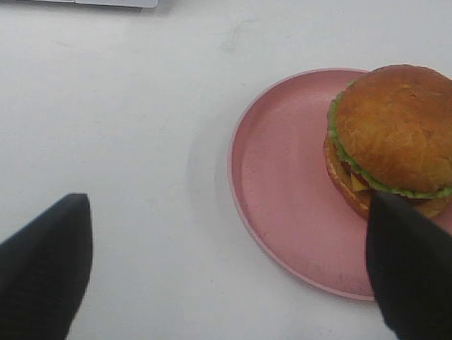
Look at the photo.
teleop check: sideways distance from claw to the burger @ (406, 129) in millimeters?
Roughly 120mm right.

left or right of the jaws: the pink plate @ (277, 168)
Right, judging by the image.

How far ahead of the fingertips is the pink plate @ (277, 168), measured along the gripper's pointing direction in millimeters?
254mm.

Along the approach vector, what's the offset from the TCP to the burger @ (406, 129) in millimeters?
183mm.

